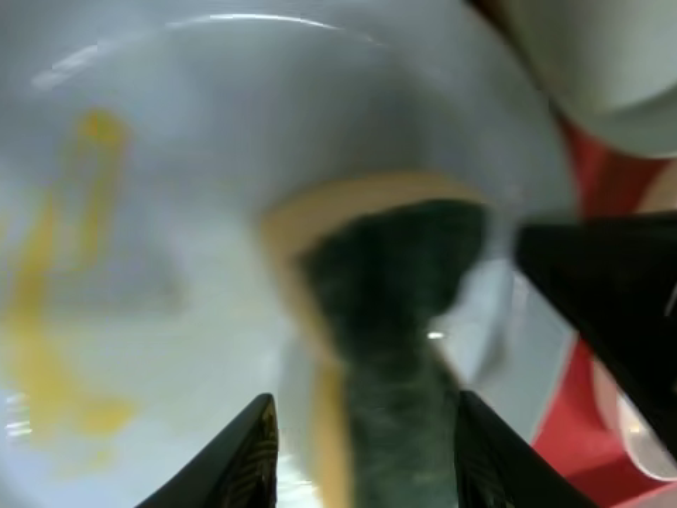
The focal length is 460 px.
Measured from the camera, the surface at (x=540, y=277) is 146 millimetres away.
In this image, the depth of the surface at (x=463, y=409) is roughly 86 millimetres.
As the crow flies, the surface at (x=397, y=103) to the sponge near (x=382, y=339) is 64 millimetres.
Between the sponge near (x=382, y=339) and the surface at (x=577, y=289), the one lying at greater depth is the surface at (x=577, y=289).
